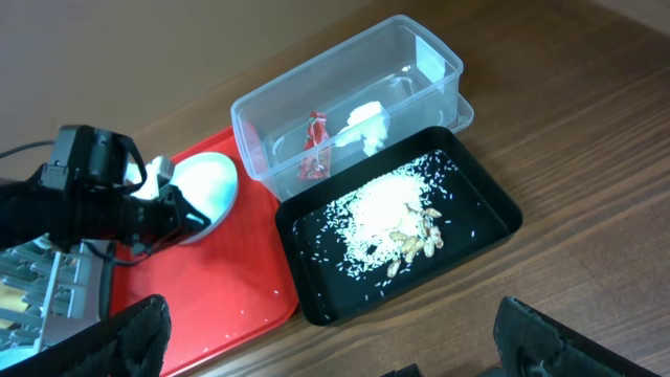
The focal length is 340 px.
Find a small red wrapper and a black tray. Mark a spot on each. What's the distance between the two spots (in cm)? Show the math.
Small red wrapper: at (315, 165), depth ≈ 45.8 cm
Black tray: at (477, 208), depth ≈ 42.2 cm
Difference across the image ≈ 21.1 cm
Depth difference = 45.8 − 42.2 = 3.6 cm
Straight-line distance = √(difference across the image² + depth difference²) = √(21.1² + 3.6²) = 21.4 cm
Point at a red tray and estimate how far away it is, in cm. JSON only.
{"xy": [222, 279], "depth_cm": 48.9}
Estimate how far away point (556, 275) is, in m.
0.355
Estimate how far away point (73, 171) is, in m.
0.356
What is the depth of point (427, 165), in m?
0.479
